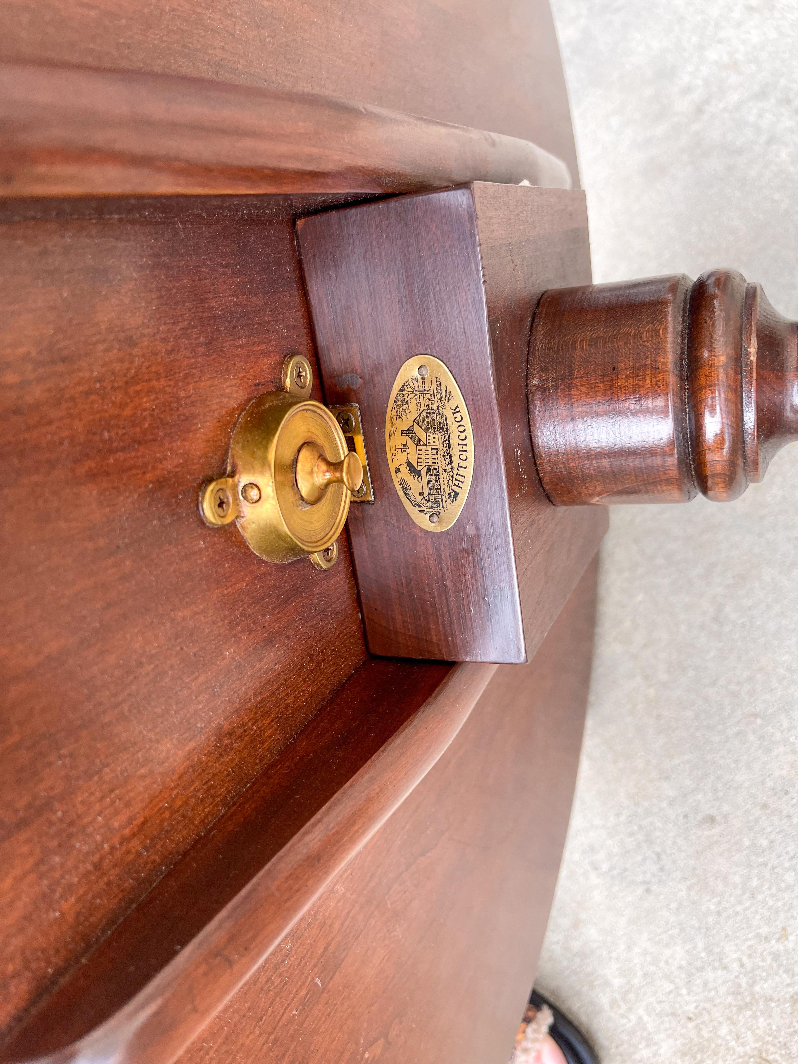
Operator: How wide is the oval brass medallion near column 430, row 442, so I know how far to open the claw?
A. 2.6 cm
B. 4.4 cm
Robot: A
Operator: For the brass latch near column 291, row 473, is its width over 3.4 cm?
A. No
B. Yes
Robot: B
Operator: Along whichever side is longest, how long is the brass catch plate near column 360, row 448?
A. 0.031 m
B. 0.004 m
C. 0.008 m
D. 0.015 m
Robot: A
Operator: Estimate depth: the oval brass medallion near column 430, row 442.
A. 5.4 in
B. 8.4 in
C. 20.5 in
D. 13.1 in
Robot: D
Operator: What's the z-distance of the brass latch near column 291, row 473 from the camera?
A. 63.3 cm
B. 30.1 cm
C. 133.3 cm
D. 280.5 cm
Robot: B
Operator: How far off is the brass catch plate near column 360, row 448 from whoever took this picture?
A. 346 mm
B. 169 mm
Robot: A
